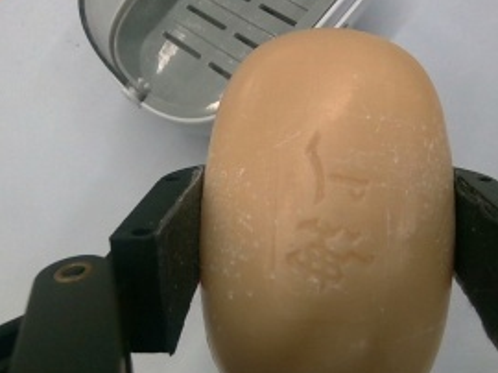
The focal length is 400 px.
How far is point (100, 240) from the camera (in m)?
0.20
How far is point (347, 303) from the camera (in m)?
0.08
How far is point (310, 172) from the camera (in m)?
0.08
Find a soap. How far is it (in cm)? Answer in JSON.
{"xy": [327, 204], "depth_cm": 7.6}
